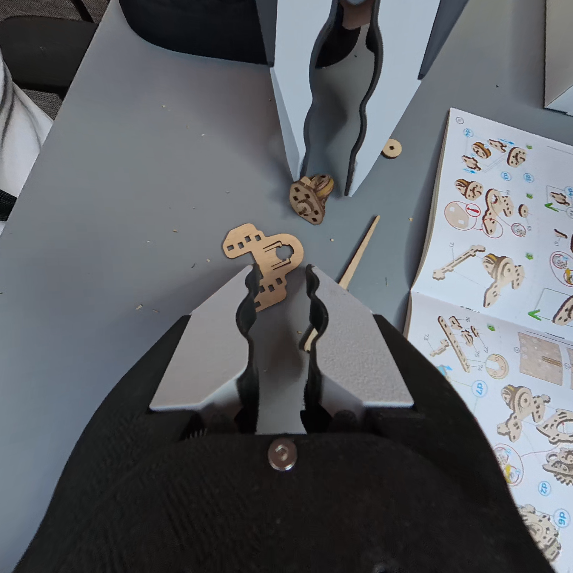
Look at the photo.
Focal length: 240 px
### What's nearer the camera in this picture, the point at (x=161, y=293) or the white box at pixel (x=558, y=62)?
The point at (x=161, y=293).

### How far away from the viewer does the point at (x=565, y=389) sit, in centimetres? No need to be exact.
15 cm.

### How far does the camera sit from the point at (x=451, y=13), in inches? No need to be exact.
4 in.

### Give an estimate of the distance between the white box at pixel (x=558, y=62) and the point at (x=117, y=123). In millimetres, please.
339 mm.

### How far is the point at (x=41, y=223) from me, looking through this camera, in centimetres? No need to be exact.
16 cm.

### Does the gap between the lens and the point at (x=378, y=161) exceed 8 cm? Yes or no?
Yes.

